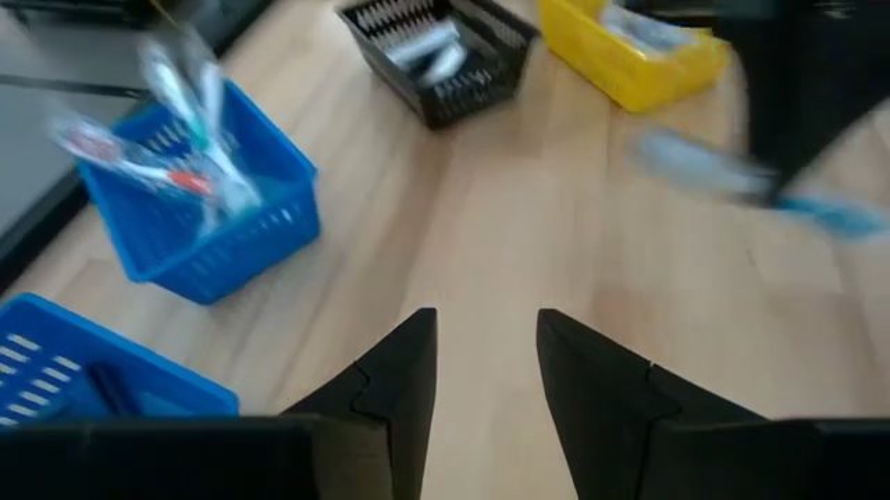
> How far to go forward till I'm level with the yellow bin at pixel (633, 54)? No need to be exact. Reply in plain English.
About 237 millimeters, forward only.
> For alignment with the yellow bin at pixel (633, 54), what lateral step should the arm take? No need to be exact. Reply in plain English.
About 115 millimeters right, I think.
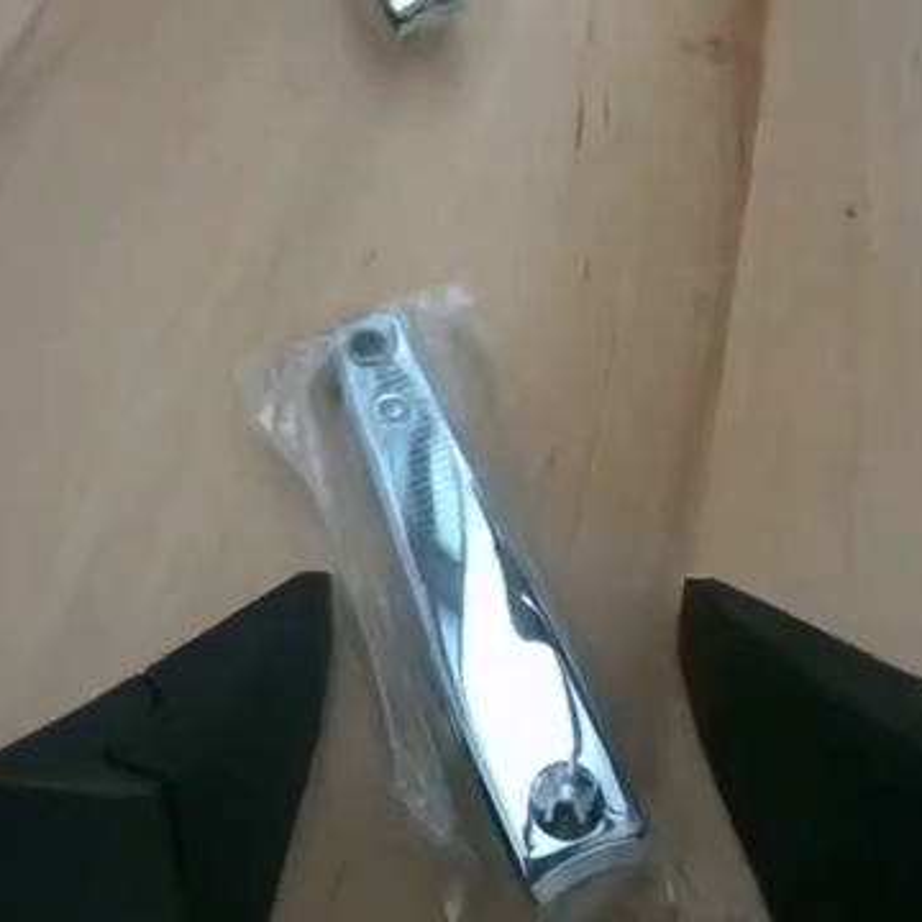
> For alignment with the wrapped metal nail clipper at pixel (454, 603), what lateral step should the arm take? No need to be exact. Reply in plain English.
About 9 millimeters left, I think.
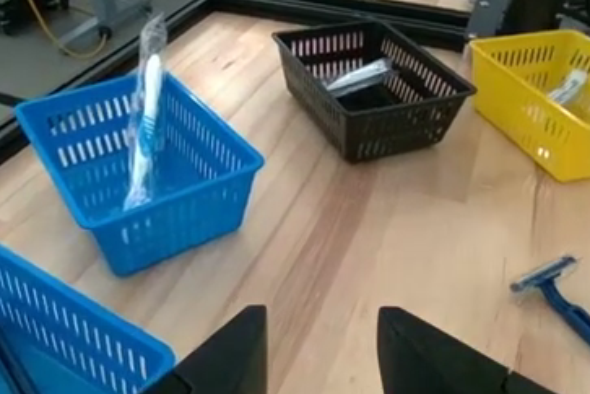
> For alignment with the toothbrush at pixel (145, 126), what lateral step should the arm take? No need to be exact. Reply in plain English.
About 102 millimeters left, I think.
